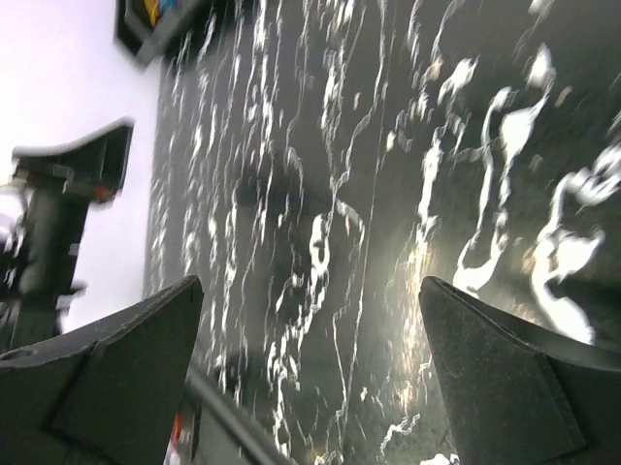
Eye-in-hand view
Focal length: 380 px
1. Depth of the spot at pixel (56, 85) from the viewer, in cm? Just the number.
66.7
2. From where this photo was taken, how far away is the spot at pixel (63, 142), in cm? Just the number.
68.2
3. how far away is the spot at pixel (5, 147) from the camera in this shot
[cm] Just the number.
63.6
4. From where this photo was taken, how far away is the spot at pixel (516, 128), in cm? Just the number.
17.8
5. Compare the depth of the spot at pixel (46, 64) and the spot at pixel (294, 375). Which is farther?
spot at pixel (46, 64)
